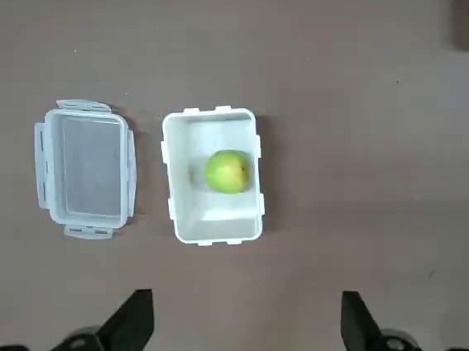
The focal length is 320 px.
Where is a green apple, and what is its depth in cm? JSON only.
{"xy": [226, 172], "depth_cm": 56.3}
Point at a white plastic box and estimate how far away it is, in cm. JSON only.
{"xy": [214, 225], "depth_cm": 61.8}
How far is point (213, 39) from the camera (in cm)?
58.7
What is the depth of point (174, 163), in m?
0.55
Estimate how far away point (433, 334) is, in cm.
69.0
